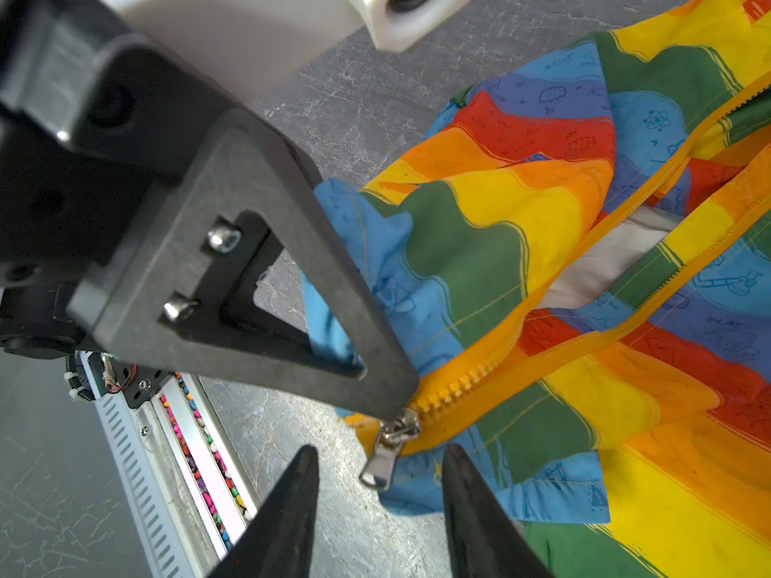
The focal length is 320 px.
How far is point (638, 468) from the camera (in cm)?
24.2
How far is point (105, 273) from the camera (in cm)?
7.8
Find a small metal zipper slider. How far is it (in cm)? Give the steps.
Location: (404, 430)
Edge pixels: (368, 487), (411, 410)
Apparent size = sqrt((411 - 368)**2 + (487 - 410)**2) = 88 px
True size ~ 2.4 cm
Distance from the camera = focal length * true size / apparent size = 320 * 2.4 / 88 = 8.7 cm
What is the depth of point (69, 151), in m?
0.060
